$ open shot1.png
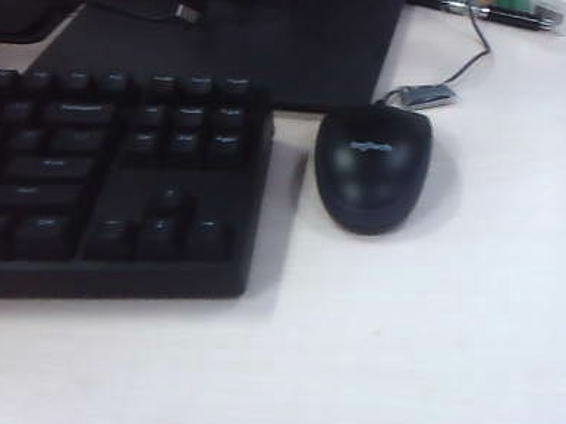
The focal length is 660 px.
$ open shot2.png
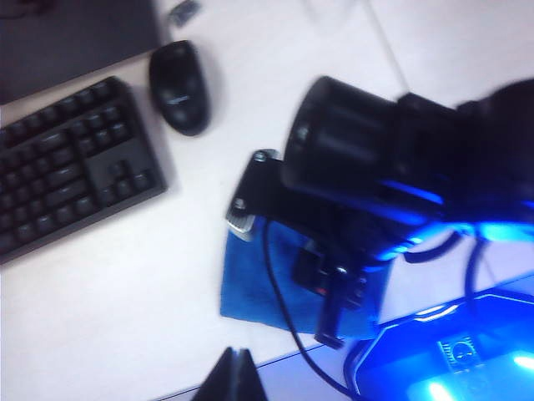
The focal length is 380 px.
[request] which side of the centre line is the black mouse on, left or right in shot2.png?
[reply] Left
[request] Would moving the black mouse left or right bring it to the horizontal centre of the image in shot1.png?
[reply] Left
